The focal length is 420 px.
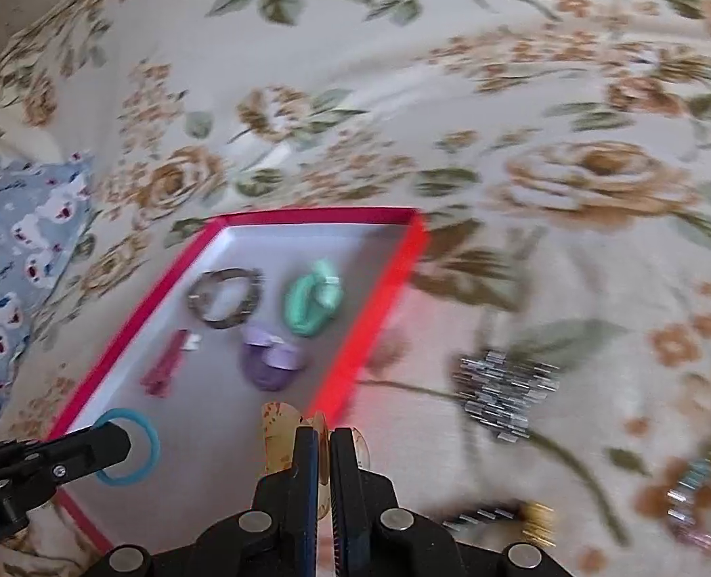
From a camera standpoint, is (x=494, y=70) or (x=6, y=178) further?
(x=6, y=178)

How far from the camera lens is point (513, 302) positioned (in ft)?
0.727

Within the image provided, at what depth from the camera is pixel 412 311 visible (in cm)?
25.0

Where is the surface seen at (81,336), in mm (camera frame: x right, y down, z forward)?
(-331, 51, 426)

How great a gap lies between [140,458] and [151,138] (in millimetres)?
485

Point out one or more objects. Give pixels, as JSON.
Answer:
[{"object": "pale amber hair clip", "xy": [283, 429]}, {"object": "silvery bracelet", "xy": [503, 395]}]

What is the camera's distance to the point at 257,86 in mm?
480

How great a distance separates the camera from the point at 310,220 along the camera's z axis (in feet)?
1.088

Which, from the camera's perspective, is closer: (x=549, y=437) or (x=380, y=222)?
(x=549, y=437)

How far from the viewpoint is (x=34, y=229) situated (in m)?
0.545

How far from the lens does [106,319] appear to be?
41.9cm

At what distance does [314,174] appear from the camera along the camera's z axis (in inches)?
17.21

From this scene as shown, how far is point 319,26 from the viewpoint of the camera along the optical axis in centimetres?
43.5

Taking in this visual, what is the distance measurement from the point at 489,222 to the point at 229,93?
1.296 ft

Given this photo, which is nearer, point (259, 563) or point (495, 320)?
point (259, 563)

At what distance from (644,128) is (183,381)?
417 millimetres

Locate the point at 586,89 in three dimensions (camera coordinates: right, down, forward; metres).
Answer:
(0.226, -0.197, 0.328)

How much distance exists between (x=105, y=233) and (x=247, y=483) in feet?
1.861
